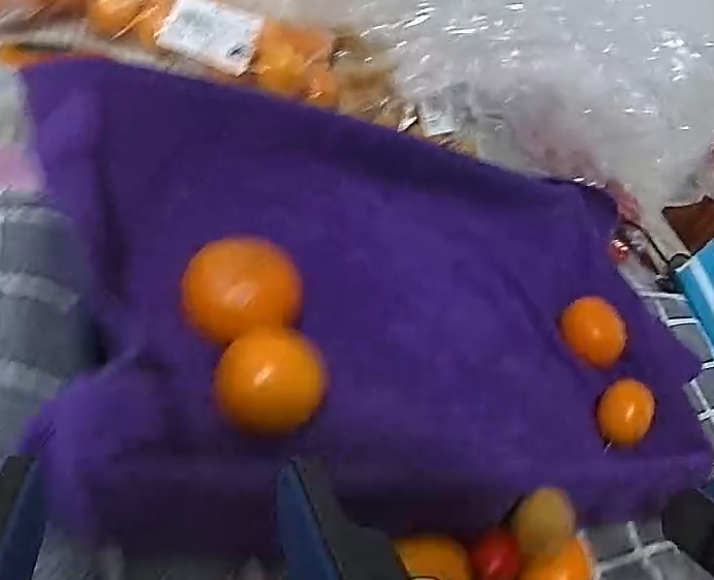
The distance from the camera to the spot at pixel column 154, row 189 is 26 centimetres.
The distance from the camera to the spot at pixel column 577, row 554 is 22 centimetres.
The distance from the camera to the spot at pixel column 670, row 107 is 39 centimetres.
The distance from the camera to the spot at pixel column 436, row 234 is 36 centimetres.
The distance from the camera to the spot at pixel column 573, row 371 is 34 centimetres.
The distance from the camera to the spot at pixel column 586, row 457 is 29 centimetres.
